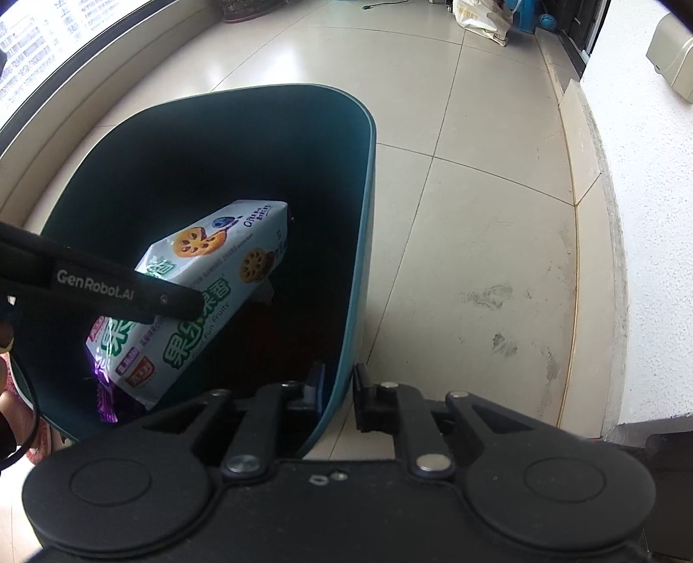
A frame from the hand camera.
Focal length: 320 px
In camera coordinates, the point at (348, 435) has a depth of 37 centimeters.
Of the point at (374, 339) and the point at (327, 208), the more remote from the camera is the point at (374, 339).
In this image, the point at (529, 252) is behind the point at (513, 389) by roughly 8 centimeters.
